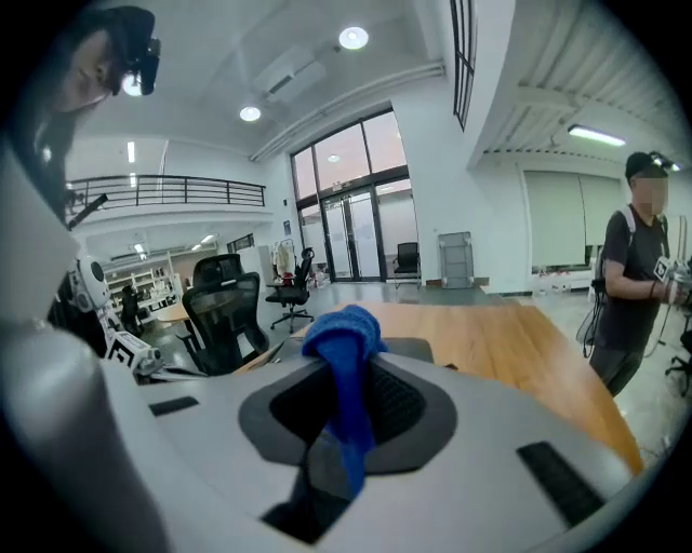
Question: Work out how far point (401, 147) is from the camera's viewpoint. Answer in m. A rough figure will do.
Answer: Roughly 3.2 m from the viewpoint.

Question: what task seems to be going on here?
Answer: it looks like a gripper is picking up or moving a blue cloth at a table.

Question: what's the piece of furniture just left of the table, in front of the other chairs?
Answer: a black mesh office chair

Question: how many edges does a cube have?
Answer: a cube has 12 edges.

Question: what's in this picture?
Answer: a fisheye view of a bright, high-ceilinged workspace with a gripper holding something blue over a wooden table, office chairs nearby and people on both sides.

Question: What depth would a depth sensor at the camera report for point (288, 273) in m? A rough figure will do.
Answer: Close to 5.1 m.

